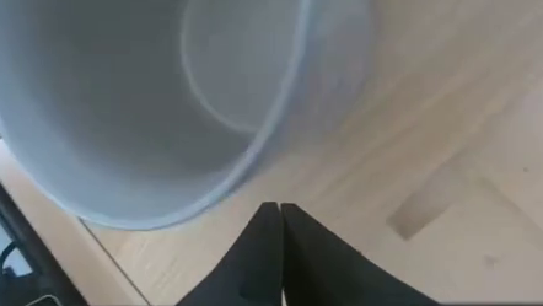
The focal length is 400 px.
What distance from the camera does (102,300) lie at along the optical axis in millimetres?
309

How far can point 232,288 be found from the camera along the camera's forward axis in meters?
0.062

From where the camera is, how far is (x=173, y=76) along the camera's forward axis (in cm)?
17.3

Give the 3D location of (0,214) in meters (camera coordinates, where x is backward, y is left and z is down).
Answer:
(-0.342, 0.242, 0.055)

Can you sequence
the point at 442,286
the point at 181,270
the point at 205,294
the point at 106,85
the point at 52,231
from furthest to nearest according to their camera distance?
1. the point at 52,231
2. the point at 181,270
3. the point at 442,286
4. the point at 106,85
5. the point at 205,294

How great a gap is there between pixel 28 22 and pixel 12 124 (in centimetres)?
3.6

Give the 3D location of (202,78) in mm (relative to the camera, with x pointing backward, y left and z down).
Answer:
(-178, 31, -33)

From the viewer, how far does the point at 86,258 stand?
308 millimetres

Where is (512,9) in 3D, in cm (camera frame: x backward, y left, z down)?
(-14.3, -8.4, -5.0)

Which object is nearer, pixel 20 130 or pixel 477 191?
pixel 20 130

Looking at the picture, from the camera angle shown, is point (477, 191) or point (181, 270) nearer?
point (477, 191)

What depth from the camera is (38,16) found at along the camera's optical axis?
0.126m

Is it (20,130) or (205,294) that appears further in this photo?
(20,130)

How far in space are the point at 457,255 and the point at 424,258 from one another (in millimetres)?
15

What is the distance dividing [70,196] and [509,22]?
0.153 m

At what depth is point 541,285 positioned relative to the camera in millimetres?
179

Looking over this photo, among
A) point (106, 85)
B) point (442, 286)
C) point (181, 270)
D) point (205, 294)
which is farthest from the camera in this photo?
point (181, 270)

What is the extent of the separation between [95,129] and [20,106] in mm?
23

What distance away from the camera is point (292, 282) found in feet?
0.287

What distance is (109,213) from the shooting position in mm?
96

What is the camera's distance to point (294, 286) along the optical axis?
88mm

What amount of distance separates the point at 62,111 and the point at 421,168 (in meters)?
0.135

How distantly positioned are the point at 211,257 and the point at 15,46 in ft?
0.457
